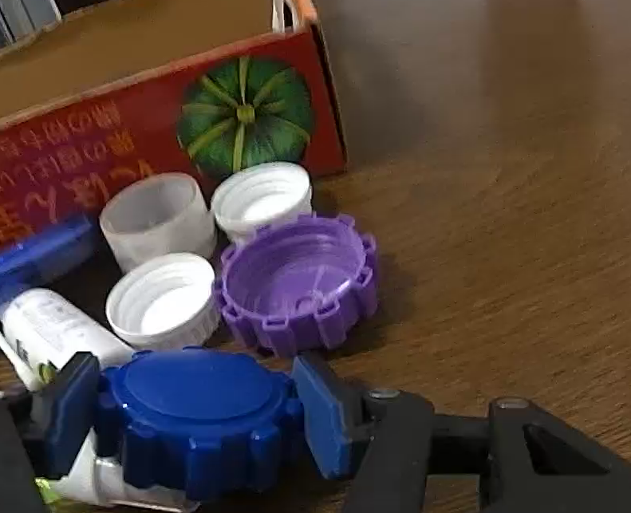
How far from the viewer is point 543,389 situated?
160 millimetres

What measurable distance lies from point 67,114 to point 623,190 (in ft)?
0.756

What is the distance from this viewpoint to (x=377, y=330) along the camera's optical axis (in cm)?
19.2

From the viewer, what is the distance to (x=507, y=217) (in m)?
0.220

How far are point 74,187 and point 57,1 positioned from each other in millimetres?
4792

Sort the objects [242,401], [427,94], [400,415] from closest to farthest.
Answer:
1. [400,415]
2. [242,401]
3. [427,94]

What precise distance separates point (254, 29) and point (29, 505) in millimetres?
422

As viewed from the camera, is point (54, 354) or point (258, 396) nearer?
point (258, 396)

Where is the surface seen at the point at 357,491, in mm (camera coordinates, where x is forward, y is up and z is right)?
(77, -32, 7)

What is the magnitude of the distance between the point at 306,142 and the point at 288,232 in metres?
0.060

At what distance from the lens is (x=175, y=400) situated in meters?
0.129

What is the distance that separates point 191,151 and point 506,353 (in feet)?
0.504

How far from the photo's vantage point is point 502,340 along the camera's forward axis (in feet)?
0.581

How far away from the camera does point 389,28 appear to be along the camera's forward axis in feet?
1.332

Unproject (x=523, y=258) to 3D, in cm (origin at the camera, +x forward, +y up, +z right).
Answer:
(20.2, -0.1, 7.4)

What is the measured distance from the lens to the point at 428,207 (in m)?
0.236

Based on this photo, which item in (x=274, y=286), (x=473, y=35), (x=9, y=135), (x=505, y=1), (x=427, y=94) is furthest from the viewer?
(x=505, y=1)

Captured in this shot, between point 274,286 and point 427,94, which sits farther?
point 427,94

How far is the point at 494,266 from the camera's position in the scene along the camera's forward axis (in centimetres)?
20.2

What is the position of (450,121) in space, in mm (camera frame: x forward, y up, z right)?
(284, 65, 68)

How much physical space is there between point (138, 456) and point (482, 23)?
0.358 m

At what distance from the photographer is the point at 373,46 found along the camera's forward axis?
384 mm

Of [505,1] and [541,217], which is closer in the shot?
[541,217]
